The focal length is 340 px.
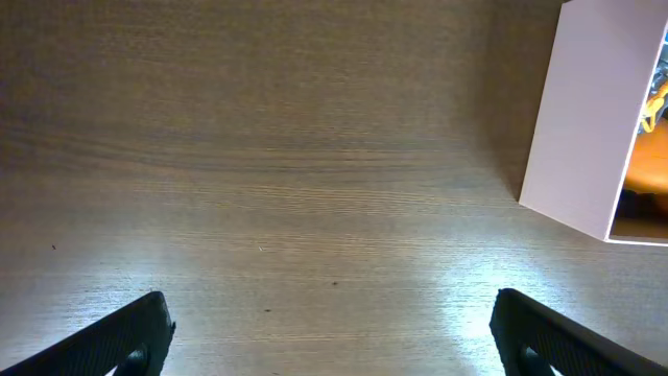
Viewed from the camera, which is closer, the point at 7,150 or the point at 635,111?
the point at 635,111

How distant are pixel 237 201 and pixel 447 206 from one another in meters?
0.205

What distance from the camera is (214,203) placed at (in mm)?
320

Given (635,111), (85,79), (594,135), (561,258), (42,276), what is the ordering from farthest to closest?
(561,258) → (42,276) → (85,79) → (594,135) → (635,111)

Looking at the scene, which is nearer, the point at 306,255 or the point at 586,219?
the point at 586,219

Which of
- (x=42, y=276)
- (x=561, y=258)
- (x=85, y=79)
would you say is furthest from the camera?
(x=561, y=258)

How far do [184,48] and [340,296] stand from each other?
27.5 cm

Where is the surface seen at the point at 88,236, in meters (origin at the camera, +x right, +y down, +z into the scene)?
(-0.235, 0.045, 0.318)

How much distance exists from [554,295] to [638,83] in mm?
242

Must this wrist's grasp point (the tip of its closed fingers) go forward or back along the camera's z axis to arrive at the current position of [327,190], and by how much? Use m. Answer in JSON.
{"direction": "forward", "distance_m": 0.230}

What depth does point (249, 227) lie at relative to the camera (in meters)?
0.327

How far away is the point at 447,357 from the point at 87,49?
464 millimetres

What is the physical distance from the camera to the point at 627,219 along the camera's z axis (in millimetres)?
308

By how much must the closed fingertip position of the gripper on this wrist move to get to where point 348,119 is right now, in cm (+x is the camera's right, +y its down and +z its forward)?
(1.2, -9.7, 21.6)

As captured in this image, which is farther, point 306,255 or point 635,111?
point 306,255

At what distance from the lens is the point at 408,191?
0.331 metres

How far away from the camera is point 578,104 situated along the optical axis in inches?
10.60

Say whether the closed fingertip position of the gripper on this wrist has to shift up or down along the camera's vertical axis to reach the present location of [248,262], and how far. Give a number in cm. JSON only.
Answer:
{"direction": "down", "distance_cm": 3.9}

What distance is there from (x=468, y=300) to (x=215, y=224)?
274mm

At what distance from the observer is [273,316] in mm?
351

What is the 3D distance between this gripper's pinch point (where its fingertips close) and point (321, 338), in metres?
0.294

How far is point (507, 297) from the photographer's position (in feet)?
0.290

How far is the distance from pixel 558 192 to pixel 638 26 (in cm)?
12.7

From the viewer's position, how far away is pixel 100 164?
0.999 feet

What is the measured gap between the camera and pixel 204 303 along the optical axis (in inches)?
13.45

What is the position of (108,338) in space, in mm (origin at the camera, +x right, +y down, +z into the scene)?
(-47, 31, 70)

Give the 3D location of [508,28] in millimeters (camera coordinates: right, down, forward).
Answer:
(156, -145, 303)
